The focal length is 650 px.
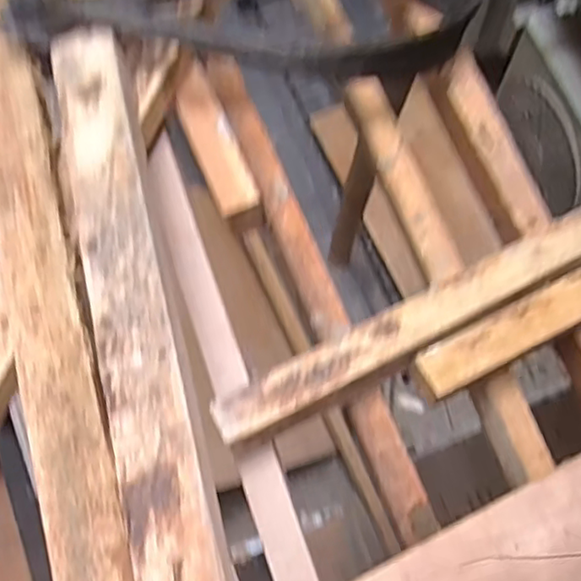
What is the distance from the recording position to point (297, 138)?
97.17 inches

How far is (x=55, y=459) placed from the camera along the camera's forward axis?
0.455 meters

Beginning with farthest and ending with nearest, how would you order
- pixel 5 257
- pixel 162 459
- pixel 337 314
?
pixel 337 314, pixel 5 257, pixel 162 459

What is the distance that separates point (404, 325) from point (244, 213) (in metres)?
0.202

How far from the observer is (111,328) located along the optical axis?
47.9 centimetres

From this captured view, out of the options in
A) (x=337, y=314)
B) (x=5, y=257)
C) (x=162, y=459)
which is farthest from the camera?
(x=337, y=314)

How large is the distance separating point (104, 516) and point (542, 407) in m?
0.548

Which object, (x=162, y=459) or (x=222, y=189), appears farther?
(x=222, y=189)

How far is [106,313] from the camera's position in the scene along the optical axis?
0.485m

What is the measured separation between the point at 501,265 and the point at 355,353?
0.138 metres

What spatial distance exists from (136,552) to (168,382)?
0.374 ft

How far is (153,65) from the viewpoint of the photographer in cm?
63.0

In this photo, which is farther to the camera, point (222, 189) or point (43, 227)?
point (222, 189)

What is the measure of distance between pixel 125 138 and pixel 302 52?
17.5 cm

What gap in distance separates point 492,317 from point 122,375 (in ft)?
0.934

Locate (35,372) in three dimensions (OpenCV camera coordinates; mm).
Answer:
(-184, 60, 479)

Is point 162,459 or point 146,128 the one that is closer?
point 162,459

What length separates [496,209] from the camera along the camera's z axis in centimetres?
63.3

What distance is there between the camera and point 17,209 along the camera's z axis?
53.6cm

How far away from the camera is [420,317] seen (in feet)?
1.648

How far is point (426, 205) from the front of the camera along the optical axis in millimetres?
630

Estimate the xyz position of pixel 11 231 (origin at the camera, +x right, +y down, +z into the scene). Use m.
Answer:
(-0.218, -0.045, 0.529)

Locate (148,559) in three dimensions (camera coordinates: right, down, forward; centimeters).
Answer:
(-9.1, 17.2, 40.9)
